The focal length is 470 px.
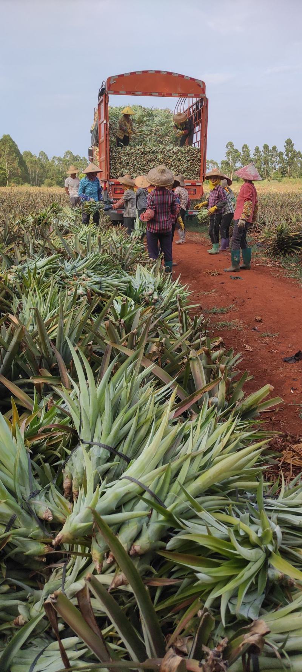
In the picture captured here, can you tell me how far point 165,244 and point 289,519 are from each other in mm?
6966

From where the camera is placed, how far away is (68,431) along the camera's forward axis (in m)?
1.47

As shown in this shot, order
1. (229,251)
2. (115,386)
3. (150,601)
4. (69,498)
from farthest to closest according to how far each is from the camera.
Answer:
(229,251)
(115,386)
(69,498)
(150,601)

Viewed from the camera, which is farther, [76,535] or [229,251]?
[229,251]

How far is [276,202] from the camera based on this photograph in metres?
17.0

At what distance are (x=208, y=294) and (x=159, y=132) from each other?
8391mm

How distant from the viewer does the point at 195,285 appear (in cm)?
861

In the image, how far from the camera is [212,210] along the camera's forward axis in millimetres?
10383

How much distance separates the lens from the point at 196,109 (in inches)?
553

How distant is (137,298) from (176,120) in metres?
12.1

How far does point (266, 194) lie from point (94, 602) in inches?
901

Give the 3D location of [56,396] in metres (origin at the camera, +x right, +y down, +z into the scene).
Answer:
(-0.40, 0.25, 1.98)

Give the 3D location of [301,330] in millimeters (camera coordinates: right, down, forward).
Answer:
(1971, -72, 6219)

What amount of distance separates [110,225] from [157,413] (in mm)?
8025

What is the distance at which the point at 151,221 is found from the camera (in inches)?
297

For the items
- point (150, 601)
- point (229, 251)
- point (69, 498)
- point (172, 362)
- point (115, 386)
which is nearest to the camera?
point (150, 601)

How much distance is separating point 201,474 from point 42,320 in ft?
4.23

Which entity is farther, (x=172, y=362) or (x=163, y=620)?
(x=172, y=362)

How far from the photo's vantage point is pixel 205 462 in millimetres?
1311

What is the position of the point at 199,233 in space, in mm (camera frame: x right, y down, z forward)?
(1568, -3300, 15336)

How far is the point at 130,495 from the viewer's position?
1136 millimetres

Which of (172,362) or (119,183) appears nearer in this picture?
(172,362)

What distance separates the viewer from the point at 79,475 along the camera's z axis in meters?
1.25
